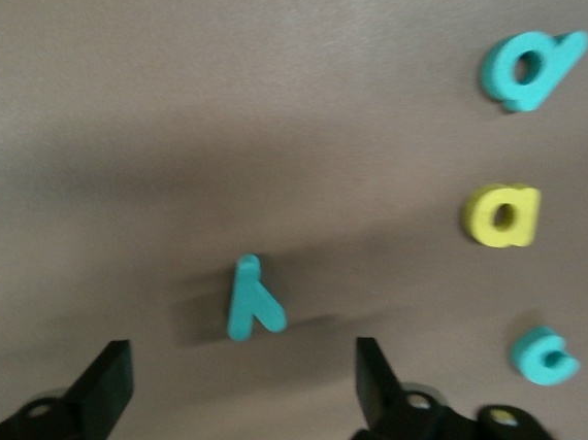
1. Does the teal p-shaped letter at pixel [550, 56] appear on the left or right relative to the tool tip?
right
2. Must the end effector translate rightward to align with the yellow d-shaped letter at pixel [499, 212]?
yes
